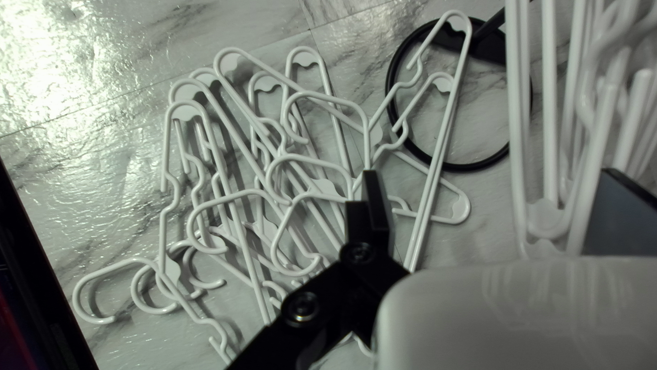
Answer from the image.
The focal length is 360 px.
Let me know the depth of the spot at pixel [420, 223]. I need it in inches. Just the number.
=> 14.6
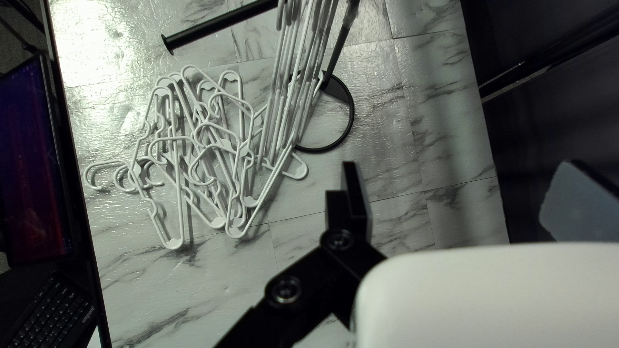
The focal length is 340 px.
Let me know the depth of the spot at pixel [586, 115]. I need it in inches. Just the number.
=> 23.6
